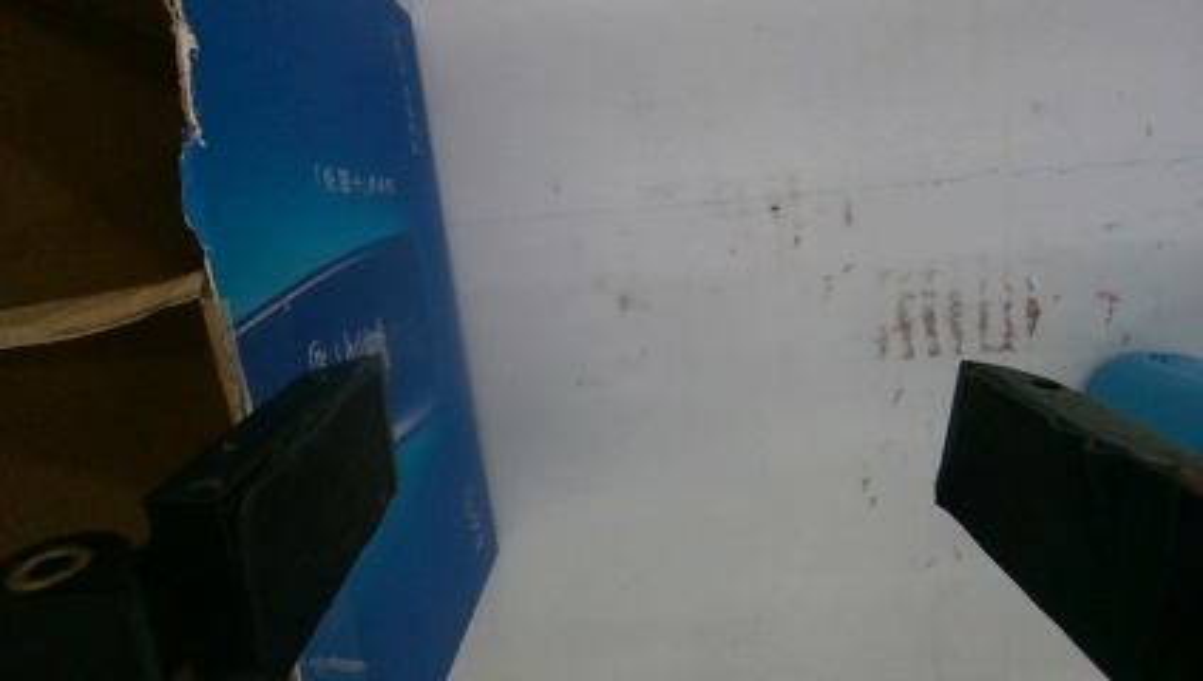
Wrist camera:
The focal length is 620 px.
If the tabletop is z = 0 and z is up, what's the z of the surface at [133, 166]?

49 mm

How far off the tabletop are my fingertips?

164 mm

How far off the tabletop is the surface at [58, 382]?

104 mm

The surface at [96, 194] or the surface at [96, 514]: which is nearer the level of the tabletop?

the surface at [96, 194]

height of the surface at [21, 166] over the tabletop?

92 mm

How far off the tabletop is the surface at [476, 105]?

0 mm

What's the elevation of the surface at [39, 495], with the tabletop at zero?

119 mm

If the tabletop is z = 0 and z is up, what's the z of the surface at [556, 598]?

0 mm

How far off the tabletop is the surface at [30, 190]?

91 mm

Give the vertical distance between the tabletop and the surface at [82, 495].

108 mm

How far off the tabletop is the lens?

273 mm

